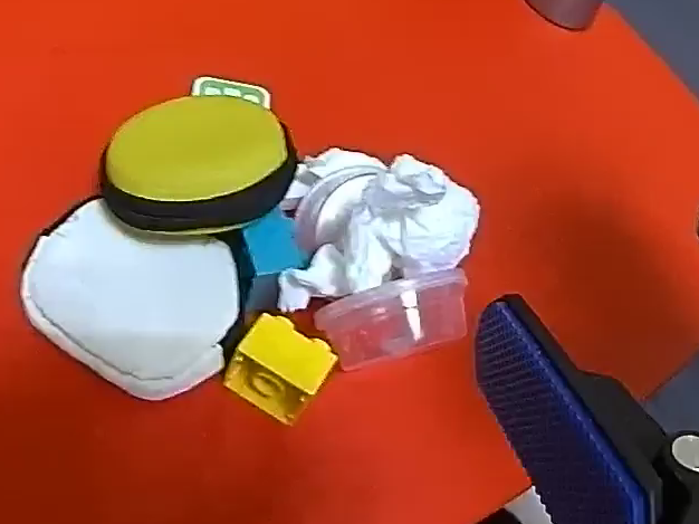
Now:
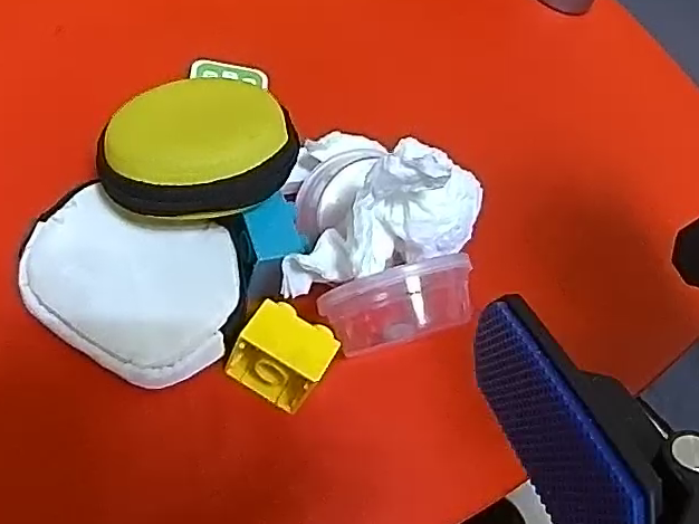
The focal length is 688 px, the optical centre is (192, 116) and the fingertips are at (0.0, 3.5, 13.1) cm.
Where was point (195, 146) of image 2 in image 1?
[196, 163]
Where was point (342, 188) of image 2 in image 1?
[340, 204]
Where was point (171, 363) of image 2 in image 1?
[170, 375]
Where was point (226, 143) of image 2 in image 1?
[226, 160]
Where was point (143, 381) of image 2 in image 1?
[143, 393]
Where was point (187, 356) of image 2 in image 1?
[186, 369]
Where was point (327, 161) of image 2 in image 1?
[326, 177]
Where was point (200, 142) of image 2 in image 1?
[200, 159]
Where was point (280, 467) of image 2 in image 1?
[279, 478]
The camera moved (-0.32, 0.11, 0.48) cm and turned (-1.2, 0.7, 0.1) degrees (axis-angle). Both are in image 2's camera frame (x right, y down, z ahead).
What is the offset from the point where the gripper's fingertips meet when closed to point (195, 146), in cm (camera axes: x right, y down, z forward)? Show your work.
Match in image 1: (196, 163)
Lens distortion: small
Without the rotation = (196, 163) rotated by (1.2, -0.7, -0.1) degrees = (188, 149)
Disparity in x = 188 - 195 = -7 px, too small to triangulate
Depth by eye ≈ 25.2 cm
Right of the camera = (x - centre x) · depth / focal length = (195 - 192) · 25.2 / 688 = 0.1 cm
Down from the camera = (y - centre y) · depth / focal length = (146 - 116) · 25.2 / 688 = 1.1 cm
From the fingertips = (right, down, depth) - fingertips = (0.1, 1.1, 25.2) - (0.0, 3.5, 13.1) = (0.1, -2.4, 12.1) cm
Between the fingers? no
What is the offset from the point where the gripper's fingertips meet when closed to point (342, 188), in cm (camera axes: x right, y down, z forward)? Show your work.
Match in image 1: (340, 204)
Lens distortion: small
Without the rotation = (340, 204) rotated by (1.2, -0.7, -0.1) degrees = (331, 189)
Disparity in x = 331 - 342 = -11 px
Pixels from centre = 331 - 192 = 139 px
Depth = (focal length · move right - pixels from centre · move ahead) / disparity = (688 · (-0.32) - 139 · 0.48) / (-11) = (-220.16 - 66.72) / (-11) = -286.88 / (-11) = 26.1 cm
Right of the camera = (x - centre x) · depth / focal length = (342 - 192) · 26.1 / 688 = 5.7 cm
Down from the camera = (y - centre y) · depth / focal length = (188 - 116) · 26.1 / 688 = 2.7 cm
From the fingertips = (right, down, depth) - fingertips = (5.7, 2.7, 26.1) - (0.0, 3.5, 13.1) = (5.7, -0.8, 13.0) cm
Between the fingers? no
